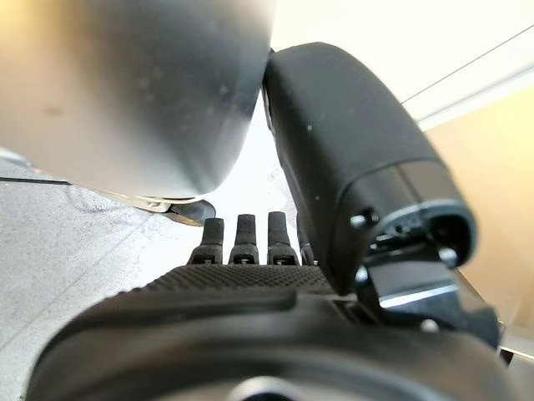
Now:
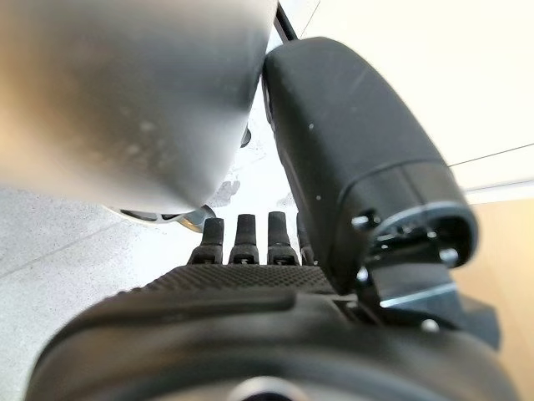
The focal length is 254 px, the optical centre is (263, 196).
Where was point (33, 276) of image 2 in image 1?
[54, 319]
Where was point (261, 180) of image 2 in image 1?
[245, 159]
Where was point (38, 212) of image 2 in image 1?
[35, 256]
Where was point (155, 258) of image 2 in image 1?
[169, 263]
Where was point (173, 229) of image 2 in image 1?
[176, 230]
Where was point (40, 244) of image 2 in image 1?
[49, 286]
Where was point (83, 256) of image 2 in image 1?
[98, 283]
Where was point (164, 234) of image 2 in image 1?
[169, 238]
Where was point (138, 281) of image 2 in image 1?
hidden
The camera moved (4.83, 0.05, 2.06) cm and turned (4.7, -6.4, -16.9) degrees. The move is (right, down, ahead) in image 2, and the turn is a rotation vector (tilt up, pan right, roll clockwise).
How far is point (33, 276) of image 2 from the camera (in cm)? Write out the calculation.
Same point in image 1: (54, 319)
Lens distortion: small
With the camera's turn undone = (54, 319) rotated by (-4.7, 6.4, 16.9) degrees = (65, 274)
Disparity in x = 65 − 33 = 32 px
Pixels from centre = 65 − 263 = -198 px
Depth = (focal length × move right − pixels from centre × move ahead) ÷ disparity = (254 × 4.83 − (-198) × 2.06) ÷ 32 = (1226.82 − (-407.88)) ÷ 32 = 1634.7 ÷ 32 = 51.1 cm
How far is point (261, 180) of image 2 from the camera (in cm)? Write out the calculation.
Same point in image 1: (245, 159)
Lens distortion: small
With the camera's turn undone = (245, 159) rotated by (-4.7, 6.4, 16.9) degrees = (281, 180)
Disparity in x = 281 − 261 = 20 px
Pixels from centre = 281 − 263 = 18 px
Depth = (focal length × move right − pixels from centre × move ahead) ÷ disparity = (254 × 4.83 − 18 × 2.06) ÷ 20 = (1226.82 − 37.08) ÷ 20 = 1189.74 ÷ 20 = 59.5 cm
